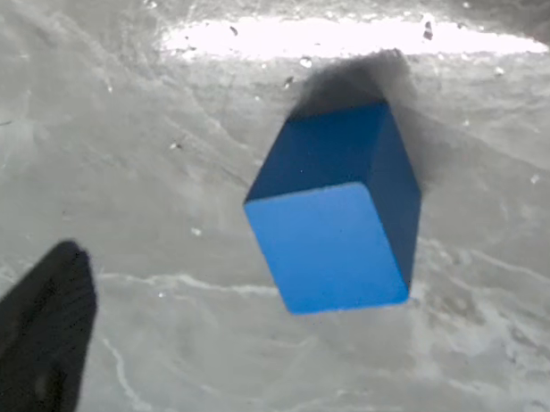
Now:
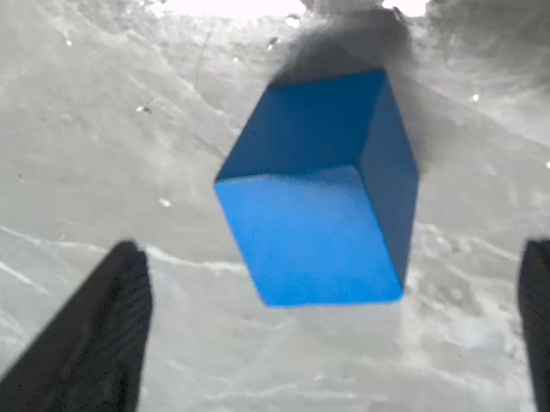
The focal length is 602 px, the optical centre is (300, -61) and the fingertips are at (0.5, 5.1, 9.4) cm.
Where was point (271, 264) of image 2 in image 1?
[294, 278]
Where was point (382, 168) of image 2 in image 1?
[389, 188]
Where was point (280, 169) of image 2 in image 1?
[299, 190]
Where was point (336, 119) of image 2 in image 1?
[345, 145]
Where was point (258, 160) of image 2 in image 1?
[279, 184]
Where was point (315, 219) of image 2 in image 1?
[331, 235]
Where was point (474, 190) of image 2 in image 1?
[470, 206]
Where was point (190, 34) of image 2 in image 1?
[217, 77]
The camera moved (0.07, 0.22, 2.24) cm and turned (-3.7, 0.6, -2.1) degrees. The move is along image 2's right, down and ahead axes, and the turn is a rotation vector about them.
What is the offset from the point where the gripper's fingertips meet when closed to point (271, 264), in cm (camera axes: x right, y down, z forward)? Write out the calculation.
Same point in image 1: (294, 278)
Lens distortion: small, but non-square pixels can throw off triangulation
Estimated depth ~ 11.5 cm
Right of the camera ~ -0.6 cm
Down from the camera ~ 5.8 cm
From the fingertips = (right, down, depth) - fingertips = (-0.6, 5.8, 11.5) - (0.5, 5.1, 9.4) = (-1.1, 0.7, 2.1) cm
Would closing now pinch that exact spot? no
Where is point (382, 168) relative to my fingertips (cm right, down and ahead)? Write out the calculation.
Same point in image 1: (389, 188)
Lens distortion: small, but non-square pixels can throw off triangulation
Estimated depth ~ 11.6 cm
Right of the camera ~ 1.6 cm
Down from the camera ~ 4.1 cm
From the fingertips = (right, down, depth) - fingertips = (1.6, 4.1, 11.6) - (0.5, 5.1, 9.4) = (1.1, -1.0, 2.2) cm
Would closing now pinch that exact spot? no
